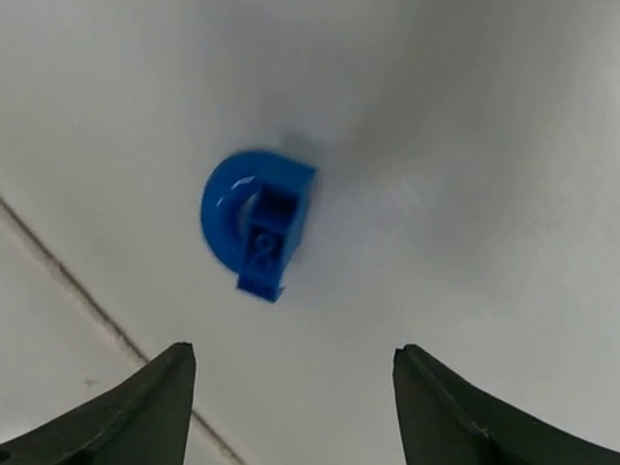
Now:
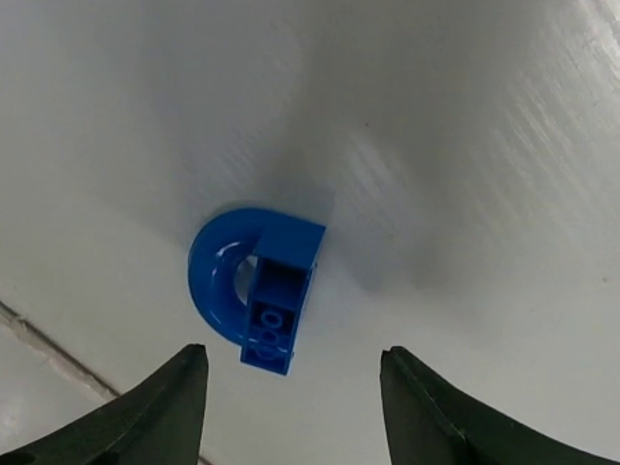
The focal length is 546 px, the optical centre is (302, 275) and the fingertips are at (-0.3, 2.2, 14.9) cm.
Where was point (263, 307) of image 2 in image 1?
[257, 232]
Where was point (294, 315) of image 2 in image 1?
[284, 238]
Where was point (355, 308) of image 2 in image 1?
[351, 251]
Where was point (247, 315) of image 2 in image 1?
[245, 244]
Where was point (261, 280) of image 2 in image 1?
[259, 207]
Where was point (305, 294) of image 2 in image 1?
[295, 221]
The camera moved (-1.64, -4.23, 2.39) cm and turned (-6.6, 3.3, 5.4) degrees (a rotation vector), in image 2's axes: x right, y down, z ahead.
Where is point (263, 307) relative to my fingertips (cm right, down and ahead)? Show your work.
Same point in image 1: (257, 232)
Lens distortion: small
Corrected for the turn = (257, 232) rotated by (6.6, -3.3, -5.4) degrees = (217, 173)
Shift in y = 173 − 307 = -134 px
Pixels from centre = 173 − 275 = -102 px
Depth = (focal length × move down − pixels from centre × move ahead) / shift = (546 × (-4.23) − (-102) × 2.39) / (-134) = (-2309.58 − (-243.78)) / (-134) = -2065.8 / (-134) = 15.4 cm
Right of the camera = (x − centre x) × depth / focal length = (263 − 302) × 15.4 / 546 = -1.1 cm
Down from the camera = (y − centre y) × depth / focal length = (307 − 275) × 15.4 / 546 = 0.9 cm
From the fingertips = (right, down, depth) − fingertips = (-1.1, 0.9, 15.4) − (-0.3, 2.2, 14.9) = (-0.8, -1.3, 0.5) cm
Between the fingers? maybe
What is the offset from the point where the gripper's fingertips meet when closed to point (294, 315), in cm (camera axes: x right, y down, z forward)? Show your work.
Same point in image 1: (284, 238)
Lens distortion: small
Corrected for the turn = (284, 238) rotated by (6.6, -3.3, -5.4) degrees = (245, 177)
Shift in y = 177 − 315 = -138 px
Pixels from centre = 177 − 275 = -98 px
Depth = (focal length × move down − pixels from centre × move ahead) / shift = (546 × (-4.23) − (-98) × 2.39) / (-138) = (-2309.58 − (-234.22)) / (-138) = -2075.36 / (-138) = 15.0 cm
Right of the camera = (x − centre x) × depth / focal length = (294 − 302) × 15.0 / 546 = -0.2 cm
Down from the camera = (y − centre y) × depth / focal length = (315 − 275) × 15.0 / 546 = 1.1 cm
From the fingertips = (right, down, depth) − fingertips = (-0.2, 1.1, 15.0) − (-0.3, 2.2, 14.9) = (0.1, -1.1, 0.1) cm
Between the fingers? maybe
